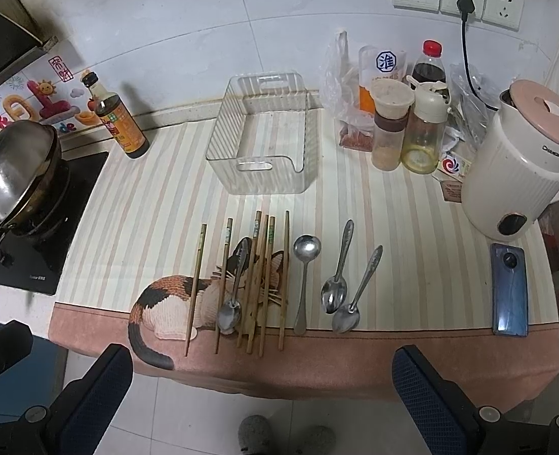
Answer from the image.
Has point 367,217 got more than 0.2 m of space between it and the camera? (yes/no) yes
Is point 397,176 or point 452,353 the nearer one? point 452,353
If I'm looking through this camera, how far away is point 254,304? approx. 0.466 m
